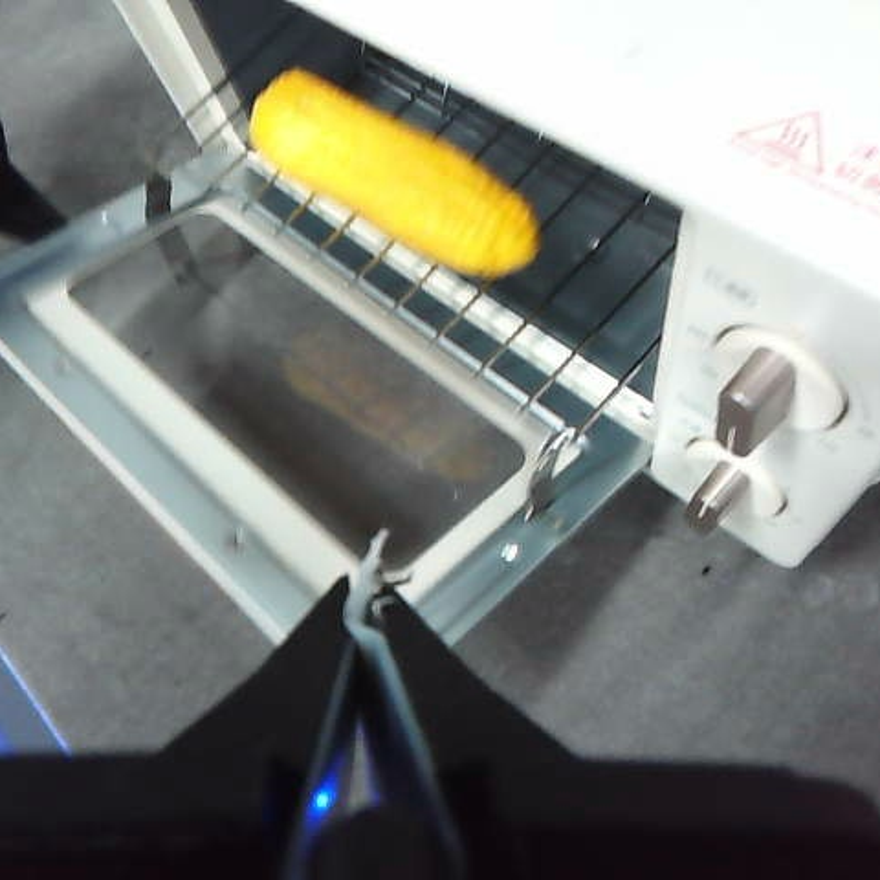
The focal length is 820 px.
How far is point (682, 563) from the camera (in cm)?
35.4
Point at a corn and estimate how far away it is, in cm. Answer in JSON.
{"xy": [396, 175], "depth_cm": 32.5}
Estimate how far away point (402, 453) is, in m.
0.404
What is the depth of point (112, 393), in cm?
39.5
